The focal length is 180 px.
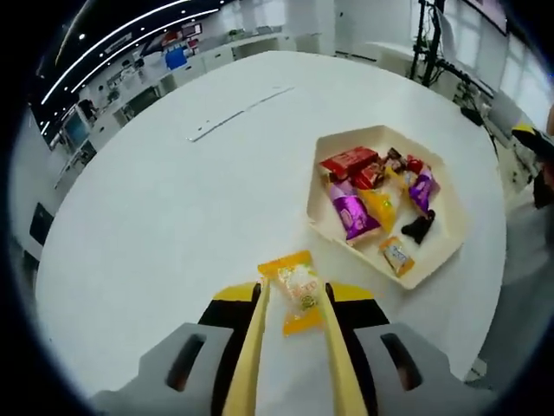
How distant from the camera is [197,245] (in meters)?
0.189

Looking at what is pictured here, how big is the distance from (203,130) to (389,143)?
344 millimetres

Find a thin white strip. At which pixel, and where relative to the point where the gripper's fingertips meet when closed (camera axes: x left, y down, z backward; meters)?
(238, 113), offset (0.108, -0.245, -0.219)

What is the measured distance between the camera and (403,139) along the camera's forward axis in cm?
22.0

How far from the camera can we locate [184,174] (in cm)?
25.6

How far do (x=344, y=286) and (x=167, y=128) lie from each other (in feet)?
1.665

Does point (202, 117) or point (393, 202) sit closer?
point (393, 202)

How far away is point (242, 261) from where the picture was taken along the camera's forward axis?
17.7 centimetres

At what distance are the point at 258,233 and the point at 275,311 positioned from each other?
0.273ft

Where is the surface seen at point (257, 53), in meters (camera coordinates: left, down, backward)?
(0.546, -2.528, -2.225)

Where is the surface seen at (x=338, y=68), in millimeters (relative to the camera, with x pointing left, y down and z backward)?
(-171, -483, -499)

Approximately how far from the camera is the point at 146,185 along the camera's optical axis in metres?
0.258

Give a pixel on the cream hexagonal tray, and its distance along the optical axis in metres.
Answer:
[322, 165], 0.201 metres

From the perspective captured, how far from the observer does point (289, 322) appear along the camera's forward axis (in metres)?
0.132

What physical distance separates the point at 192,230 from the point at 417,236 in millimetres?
259

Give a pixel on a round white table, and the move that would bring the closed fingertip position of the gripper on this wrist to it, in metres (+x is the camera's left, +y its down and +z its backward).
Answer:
[156, 208], offset (0.202, -0.046, -0.101)

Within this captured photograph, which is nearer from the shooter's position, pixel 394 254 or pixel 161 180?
pixel 394 254

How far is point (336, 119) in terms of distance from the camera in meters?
0.301

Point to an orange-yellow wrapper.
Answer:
(298,289)

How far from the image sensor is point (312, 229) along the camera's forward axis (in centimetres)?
19.0

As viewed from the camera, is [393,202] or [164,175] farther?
[164,175]
